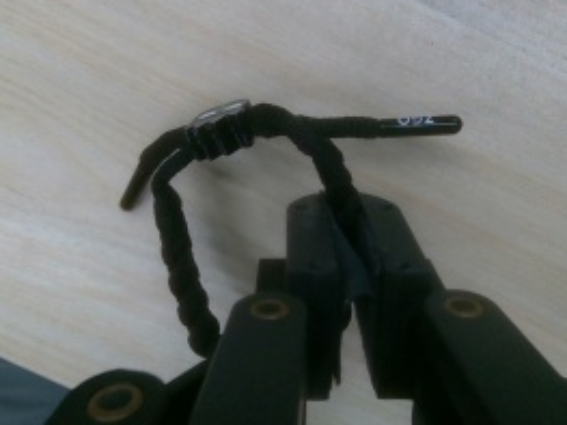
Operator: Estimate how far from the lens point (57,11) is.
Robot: ~12.1 cm
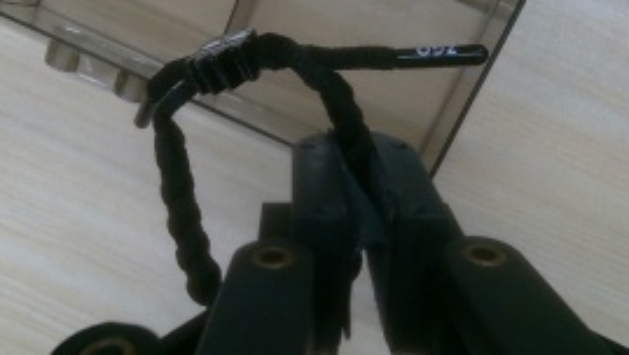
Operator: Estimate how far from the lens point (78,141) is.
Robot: ~18.2 cm
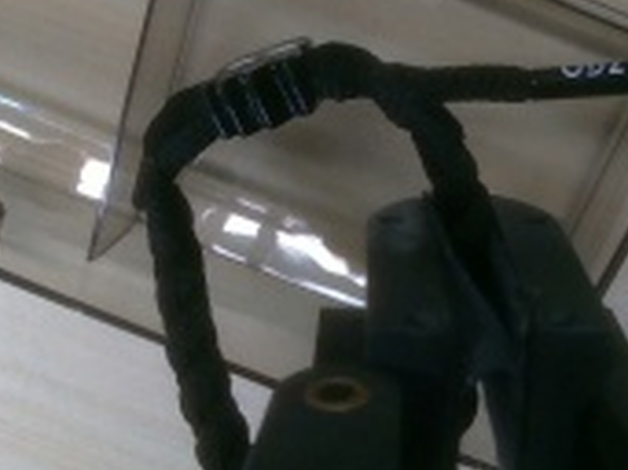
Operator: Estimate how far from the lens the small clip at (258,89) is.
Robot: ~9.6 cm
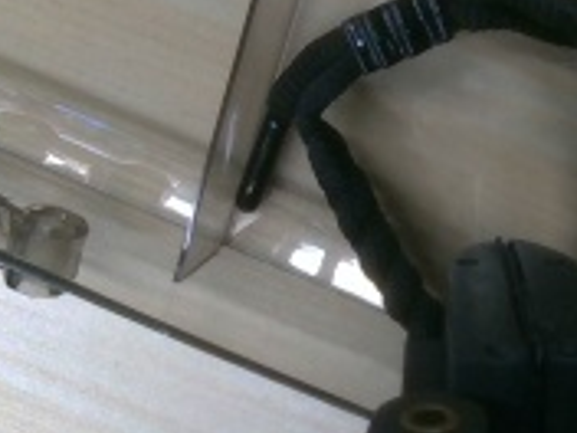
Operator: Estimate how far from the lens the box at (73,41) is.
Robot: ~12.8 cm
